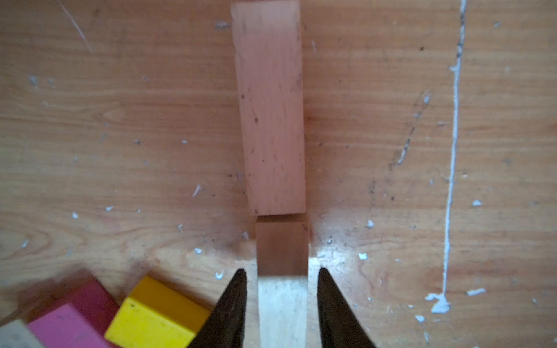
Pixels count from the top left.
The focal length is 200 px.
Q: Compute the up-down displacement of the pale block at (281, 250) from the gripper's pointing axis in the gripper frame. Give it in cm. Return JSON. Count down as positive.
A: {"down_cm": -2}
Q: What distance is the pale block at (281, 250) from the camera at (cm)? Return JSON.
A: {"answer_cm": 8}
